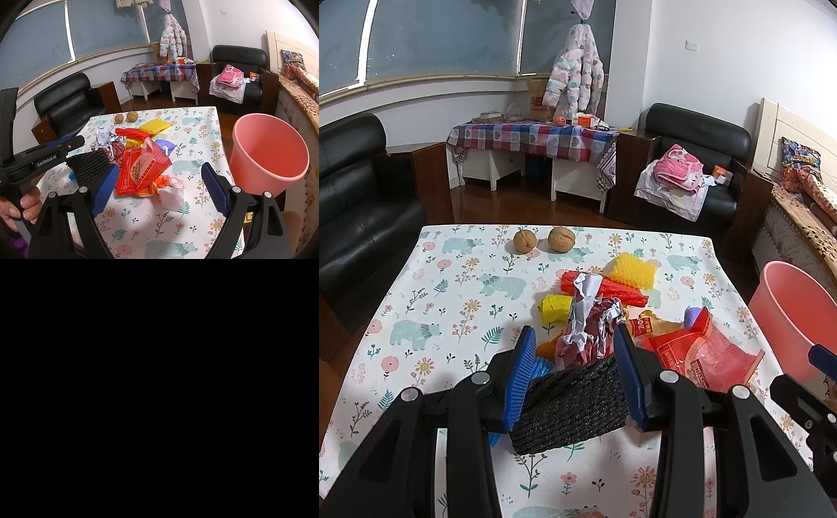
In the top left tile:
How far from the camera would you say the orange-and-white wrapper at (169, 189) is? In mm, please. 149
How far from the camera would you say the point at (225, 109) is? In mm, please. 1207
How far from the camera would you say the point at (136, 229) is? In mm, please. 142
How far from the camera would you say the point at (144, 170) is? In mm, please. 151
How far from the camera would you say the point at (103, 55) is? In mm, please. 1481
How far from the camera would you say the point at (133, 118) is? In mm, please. 405
